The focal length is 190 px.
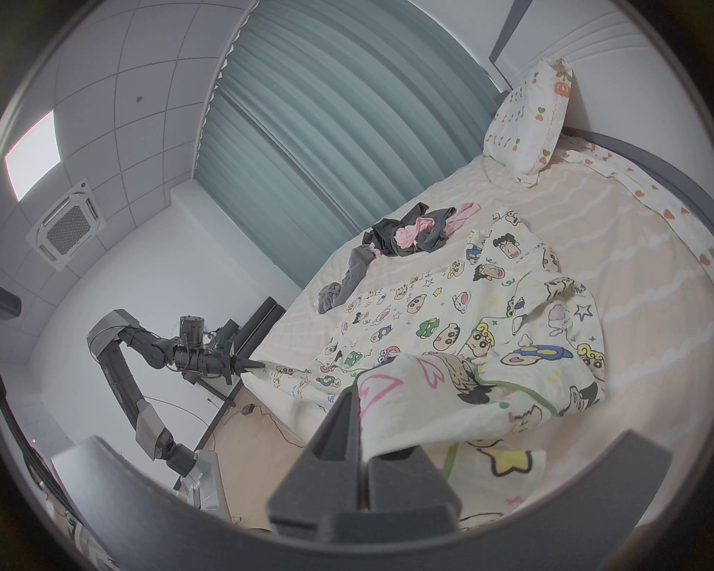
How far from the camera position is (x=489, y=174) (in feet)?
1.950

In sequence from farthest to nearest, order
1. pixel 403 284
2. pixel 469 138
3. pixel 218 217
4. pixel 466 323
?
pixel 218 217, pixel 469 138, pixel 403 284, pixel 466 323

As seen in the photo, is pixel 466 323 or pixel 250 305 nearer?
pixel 466 323

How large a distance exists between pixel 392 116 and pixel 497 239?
1.437 meters

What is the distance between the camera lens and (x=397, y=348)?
35.0 centimetres

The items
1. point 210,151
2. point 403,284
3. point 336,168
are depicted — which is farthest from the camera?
point 210,151

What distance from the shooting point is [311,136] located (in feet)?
4.742

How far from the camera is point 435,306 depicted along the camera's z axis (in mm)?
358

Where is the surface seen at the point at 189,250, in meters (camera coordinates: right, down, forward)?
(-2.372, -0.512, 2.171)

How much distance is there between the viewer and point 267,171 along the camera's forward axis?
1827 millimetres

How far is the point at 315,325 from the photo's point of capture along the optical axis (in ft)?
2.498

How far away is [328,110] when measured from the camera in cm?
123.6

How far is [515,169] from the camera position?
0.418 metres

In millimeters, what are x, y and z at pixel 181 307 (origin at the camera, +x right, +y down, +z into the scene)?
(-2359, 279, 2035)

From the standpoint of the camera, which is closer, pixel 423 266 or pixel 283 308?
pixel 423 266

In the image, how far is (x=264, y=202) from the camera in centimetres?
212.9

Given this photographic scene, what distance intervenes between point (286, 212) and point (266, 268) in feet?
3.469

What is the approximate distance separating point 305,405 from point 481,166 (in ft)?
3.761

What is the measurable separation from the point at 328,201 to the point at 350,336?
1698mm

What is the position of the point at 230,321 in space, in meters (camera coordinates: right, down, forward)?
(-1.718, 0.475, 2.319)

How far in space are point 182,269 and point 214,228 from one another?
2.458ft

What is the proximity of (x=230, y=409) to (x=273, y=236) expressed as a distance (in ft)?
7.880
